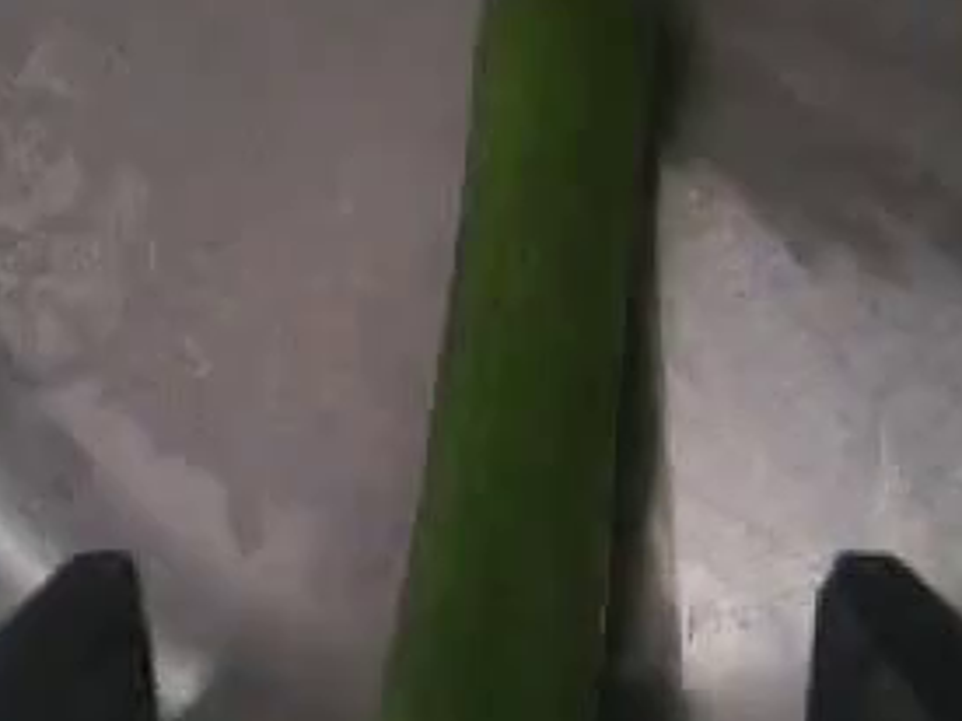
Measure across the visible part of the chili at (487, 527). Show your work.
Actual size ~ 2.5 cm
Endpoints: (417, 517), (617, 548)
Size in pixels = sqrt((617 - 417)**2 + (548 - 517)**2) = 202 px
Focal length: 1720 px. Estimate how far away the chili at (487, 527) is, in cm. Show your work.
Distance = focal length * actual size / size in pixels = 1720 * 2.5 / 202 = 21.3 cm
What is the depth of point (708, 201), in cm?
22.2
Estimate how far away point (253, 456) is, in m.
0.248
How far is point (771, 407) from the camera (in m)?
0.219
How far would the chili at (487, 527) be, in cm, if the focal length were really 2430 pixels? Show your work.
Distance = focal length * actual size / size in pixels = 2430 * 2.5 / 202 = 30.1 cm
